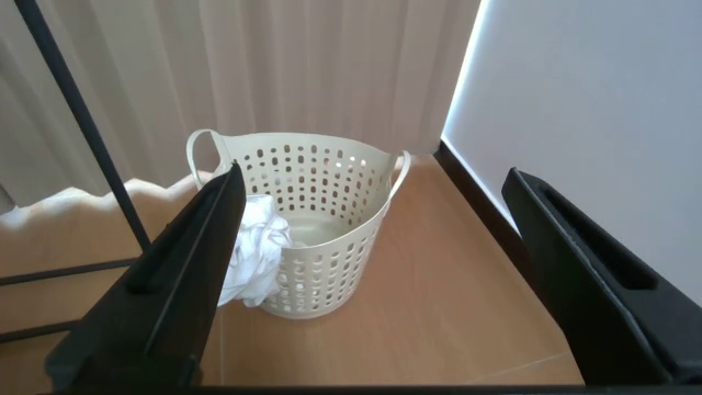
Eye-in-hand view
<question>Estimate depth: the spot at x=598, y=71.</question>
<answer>76.6 cm.</answer>
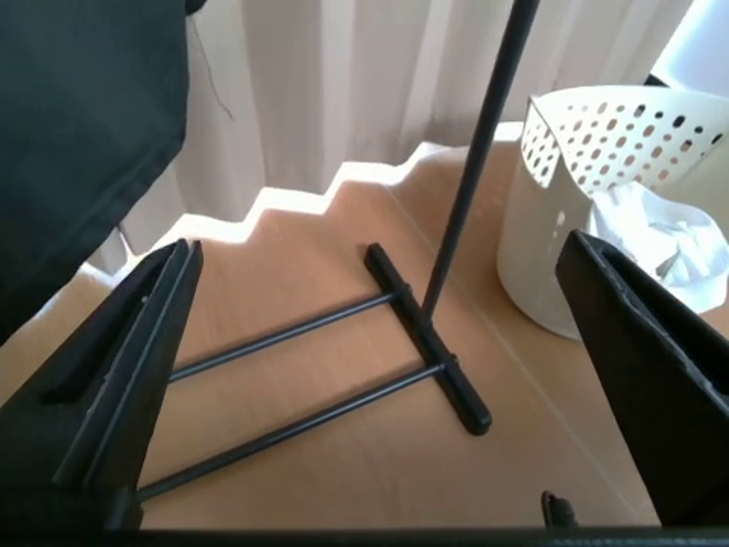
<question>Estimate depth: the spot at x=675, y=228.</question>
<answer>67.3 cm.</answer>
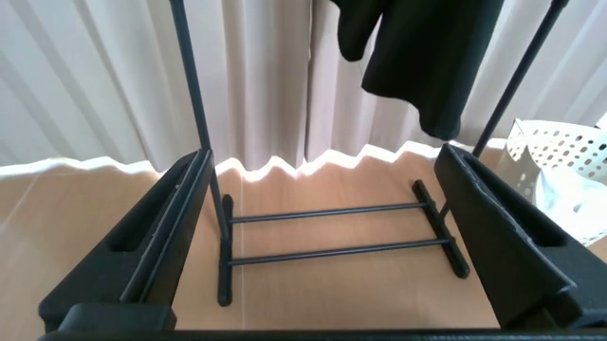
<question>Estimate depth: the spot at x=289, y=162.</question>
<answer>130.6 cm.</answer>
